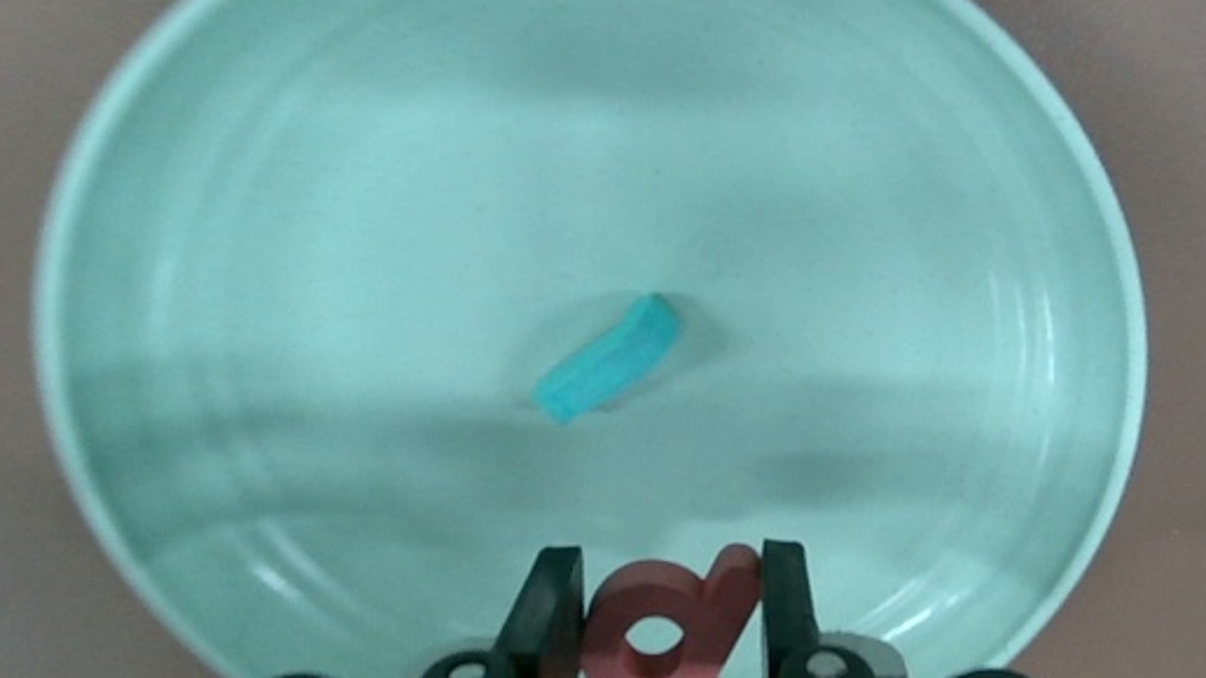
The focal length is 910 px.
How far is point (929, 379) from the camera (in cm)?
18.6
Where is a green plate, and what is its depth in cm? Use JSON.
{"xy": [480, 108], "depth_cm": 16.3}
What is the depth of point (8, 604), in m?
0.209
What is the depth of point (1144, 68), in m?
0.169
